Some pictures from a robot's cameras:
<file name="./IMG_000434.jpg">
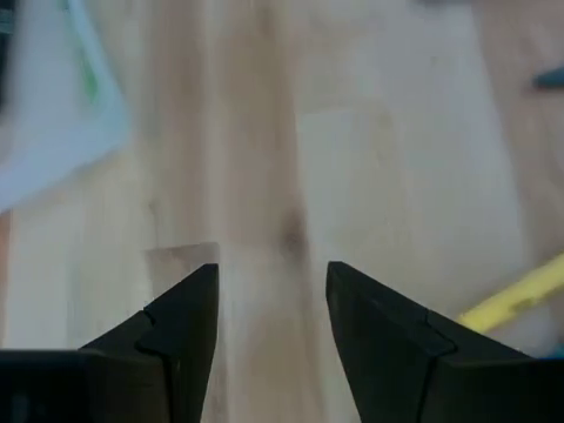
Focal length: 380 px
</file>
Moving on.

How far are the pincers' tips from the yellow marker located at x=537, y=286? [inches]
4.3 inches
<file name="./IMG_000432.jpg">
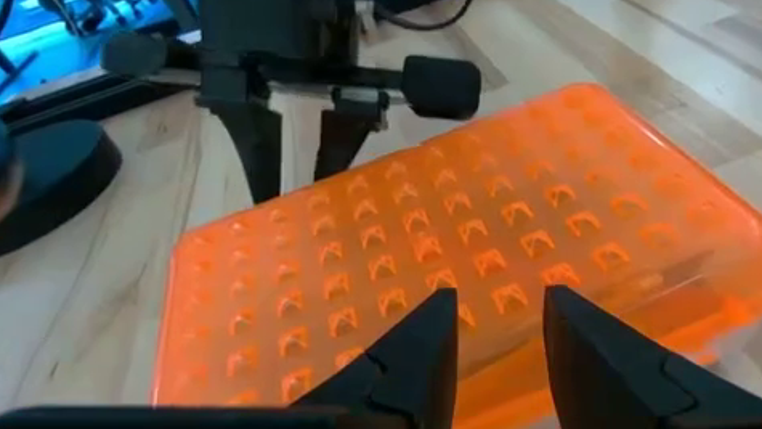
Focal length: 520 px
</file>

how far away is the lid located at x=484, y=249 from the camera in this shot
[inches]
6.8 inches
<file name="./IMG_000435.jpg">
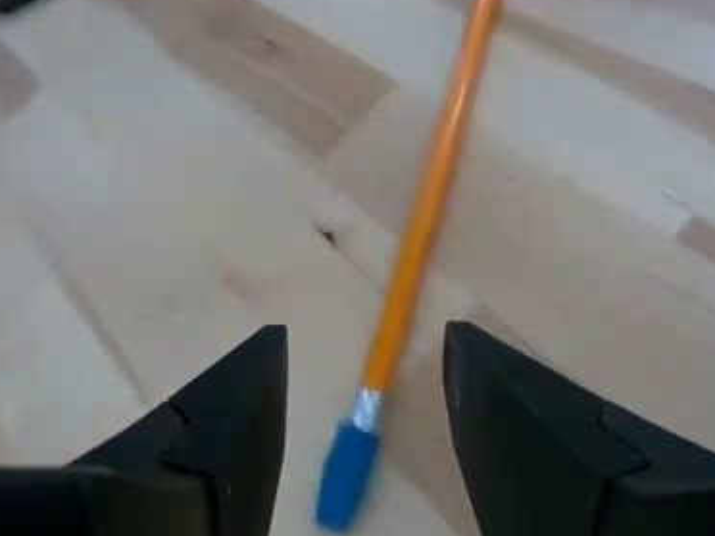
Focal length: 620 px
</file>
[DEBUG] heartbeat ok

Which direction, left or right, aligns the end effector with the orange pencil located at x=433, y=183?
Right
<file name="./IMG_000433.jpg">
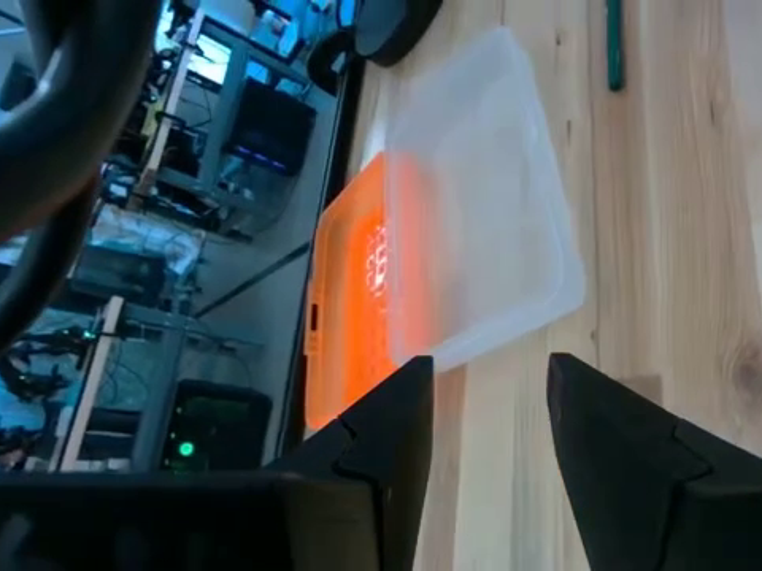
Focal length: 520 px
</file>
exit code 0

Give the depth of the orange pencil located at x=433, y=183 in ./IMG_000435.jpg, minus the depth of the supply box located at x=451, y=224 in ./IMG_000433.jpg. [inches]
-7.6 inches
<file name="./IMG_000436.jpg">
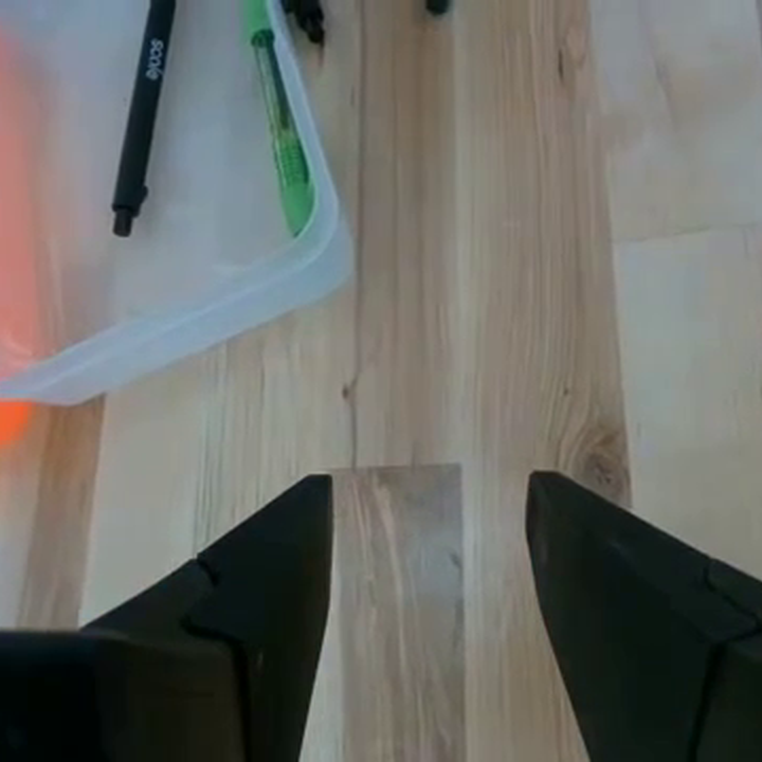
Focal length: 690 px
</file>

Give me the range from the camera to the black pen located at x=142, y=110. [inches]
10.3 inches
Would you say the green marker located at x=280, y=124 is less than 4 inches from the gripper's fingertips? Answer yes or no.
No
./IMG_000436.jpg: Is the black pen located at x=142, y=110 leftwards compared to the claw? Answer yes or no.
Yes
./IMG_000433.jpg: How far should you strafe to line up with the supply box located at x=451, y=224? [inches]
0.3 inches to the left
